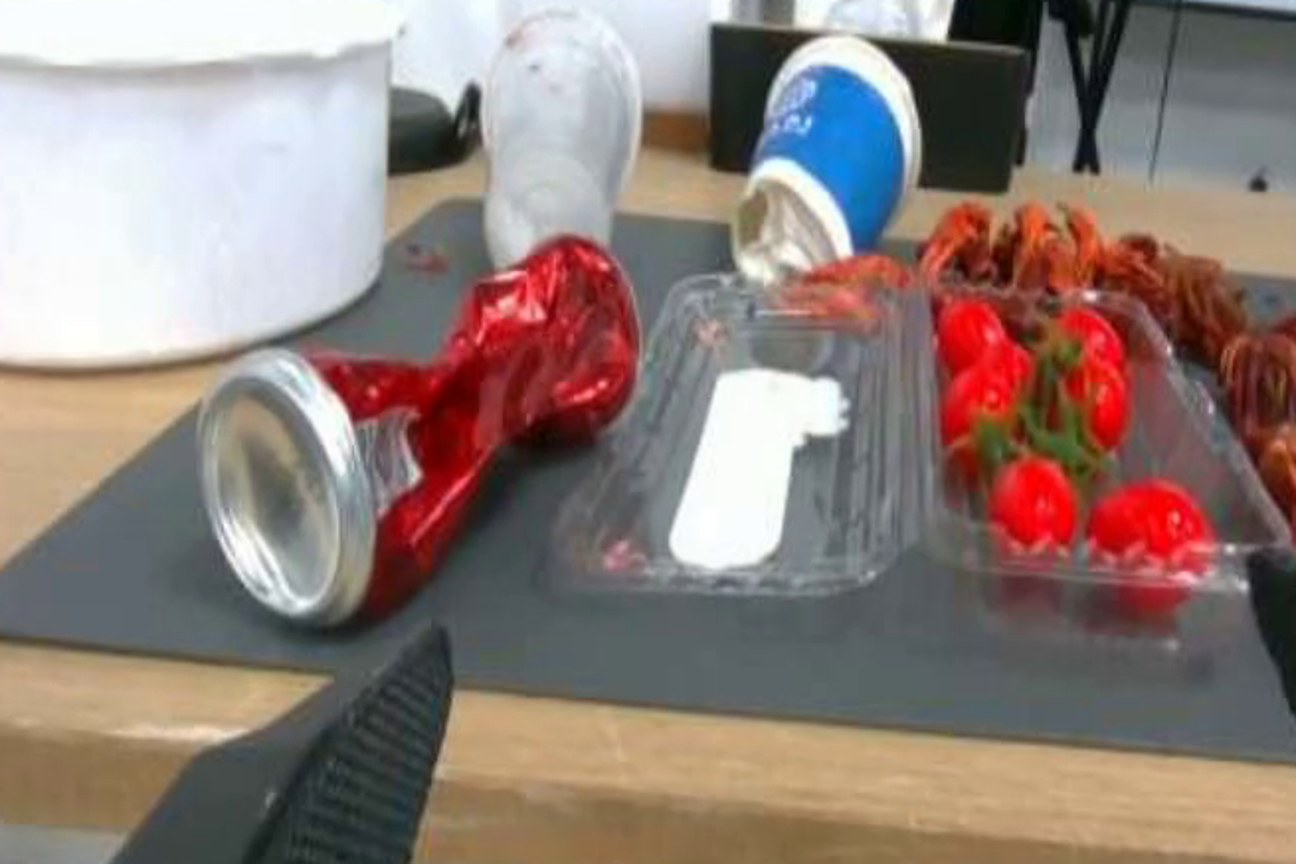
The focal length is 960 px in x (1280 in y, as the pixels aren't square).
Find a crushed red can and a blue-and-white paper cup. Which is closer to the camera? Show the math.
Crushed red can: pixel (339, 461), depth ≈ 23.7 cm
Blue-and-white paper cup: pixel (839, 145), depth ≈ 48.0 cm
Depths: 23.7 < 48.0
Answer: crushed red can
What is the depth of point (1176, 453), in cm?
32.2
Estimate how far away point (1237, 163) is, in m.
2.694
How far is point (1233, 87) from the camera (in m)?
2.618
